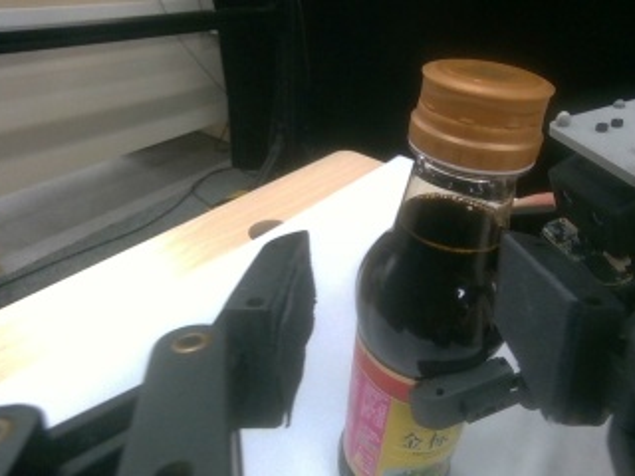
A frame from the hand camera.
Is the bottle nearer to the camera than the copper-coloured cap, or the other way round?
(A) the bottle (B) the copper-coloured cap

(B)

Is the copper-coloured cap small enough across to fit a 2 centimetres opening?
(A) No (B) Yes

(A)

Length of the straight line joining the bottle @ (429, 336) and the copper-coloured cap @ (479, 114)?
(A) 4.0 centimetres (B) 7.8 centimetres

(B)

